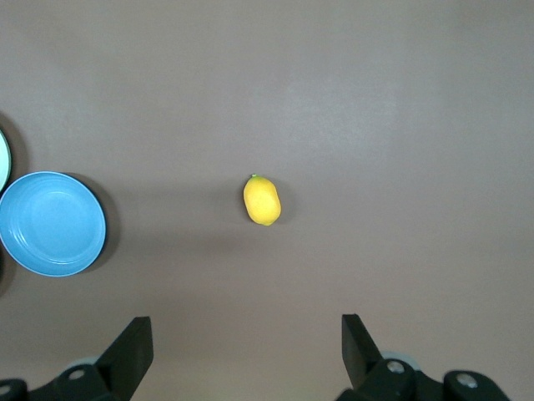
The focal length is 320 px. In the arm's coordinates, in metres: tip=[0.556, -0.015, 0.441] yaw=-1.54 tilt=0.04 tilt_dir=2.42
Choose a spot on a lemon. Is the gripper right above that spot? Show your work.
Lemon: at (262, 202)
Going straight down, the gripper lands at: (266, 203)
Offset right in the picture ≈ -0.007 m
Offset up in the picture ≈ 0.002 m
Picture right, in the arm's axes = (cos(yaw), sin(yaw)) = (cos(-1.54), sin(-1.54)) = (0.031, -1.000)
Picture up, in the arm's axes = (-sin(yaw), cos(yaw)) = (1.000, 0.031)
Move = offset right × picture right + offset up × picture up = -0.007 × (0.031, -1.000) + 0.002 × (1.000, 0.031) = (0.002, 0.007) m
New position = tip + move = (0.556, -0.015) + (0.002, 0.007) = (0.558, -0.008) m
Distance to move = √(0.002² + 0.007²) = 0.007 m
Lined up (within 0.02 m)? 0.007 < 0.02, so yes
